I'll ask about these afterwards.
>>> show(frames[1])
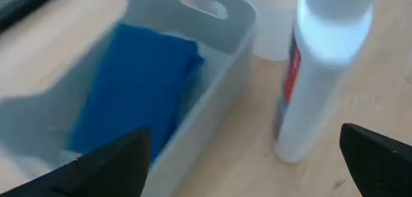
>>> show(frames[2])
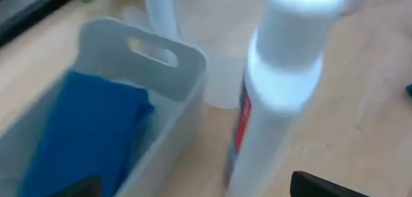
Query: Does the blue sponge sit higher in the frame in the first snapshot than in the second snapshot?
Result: yes
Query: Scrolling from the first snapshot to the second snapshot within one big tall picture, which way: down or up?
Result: up
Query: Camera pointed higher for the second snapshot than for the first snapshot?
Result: yes
